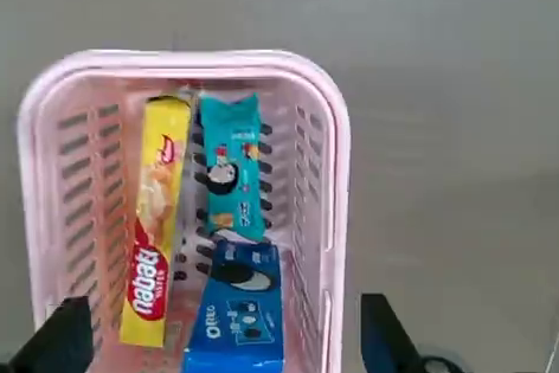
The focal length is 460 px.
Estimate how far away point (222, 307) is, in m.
0.325
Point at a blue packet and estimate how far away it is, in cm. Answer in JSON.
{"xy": [233, 327], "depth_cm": 30.2}
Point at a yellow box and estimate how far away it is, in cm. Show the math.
Pixel: (155, 236)
Opposite edges: (137, 219), (174, 223)
Apparent size = √((174 − 137)² + (223 − 219)²) = 37 px
Actual size ≈ 2.8 cm
Distance from the camera = focal length × actual size ÷ apparent size = 460 × 2.8 ÷ 37 = 34.8 cm
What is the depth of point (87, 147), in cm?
34.1
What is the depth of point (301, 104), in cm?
36.6
